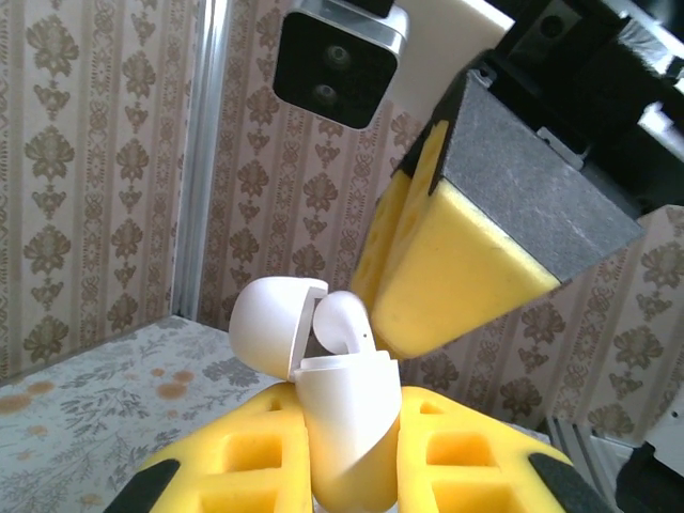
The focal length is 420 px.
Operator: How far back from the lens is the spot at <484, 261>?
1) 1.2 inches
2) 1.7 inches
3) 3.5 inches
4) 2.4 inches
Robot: 3
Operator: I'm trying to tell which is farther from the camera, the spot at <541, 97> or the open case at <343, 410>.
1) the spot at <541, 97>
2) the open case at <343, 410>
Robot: 1
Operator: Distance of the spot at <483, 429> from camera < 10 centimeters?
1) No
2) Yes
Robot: 2
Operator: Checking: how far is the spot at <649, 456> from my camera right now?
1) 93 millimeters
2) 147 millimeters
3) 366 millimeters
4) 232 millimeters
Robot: 3
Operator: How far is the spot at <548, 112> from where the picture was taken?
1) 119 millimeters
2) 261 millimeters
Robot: 1
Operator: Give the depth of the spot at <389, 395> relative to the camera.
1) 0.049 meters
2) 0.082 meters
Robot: 2
